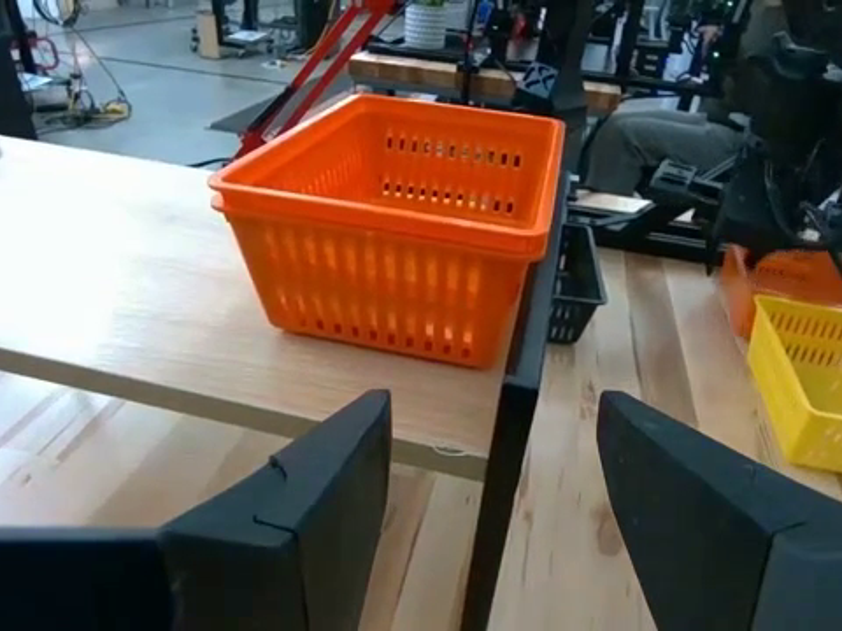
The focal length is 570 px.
With respect to the fingertips, the orange basket at (392,279) shows up on the left side of the frame.
To reach the orange basket at (392,279), the black basket at (586,283) would have to move horizontally in the image, toward the left.
With the orange basket at (392,279) as reference, camera depth of the black basket at (586,283): farther.
